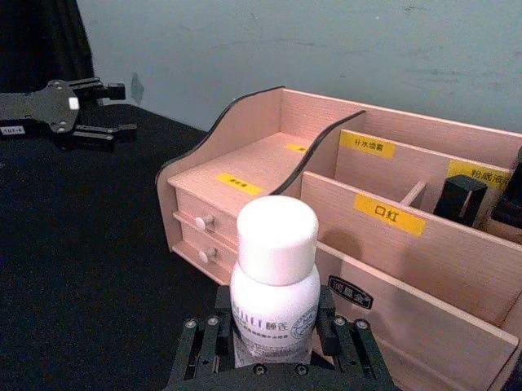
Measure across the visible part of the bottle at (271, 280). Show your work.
True span: about 3.8 cm
Edge pixels: (230, 282), (318, 278)
Span in the image = sqrt((318 - 230)^2 + (282 - 278)^2) = 88 px
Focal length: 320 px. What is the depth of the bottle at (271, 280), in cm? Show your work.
Distance from the camera = focal length * true span / span in the image = 320 * 3.8 / 88 = 13.8 cm
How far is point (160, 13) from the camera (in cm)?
62.3
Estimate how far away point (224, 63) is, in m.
0.556
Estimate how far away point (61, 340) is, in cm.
25.1
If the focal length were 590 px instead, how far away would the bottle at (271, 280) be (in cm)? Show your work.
Distance from the camera = focal length * true span / span in the image = 590 * 3.8 / 88 = 25.5 cm
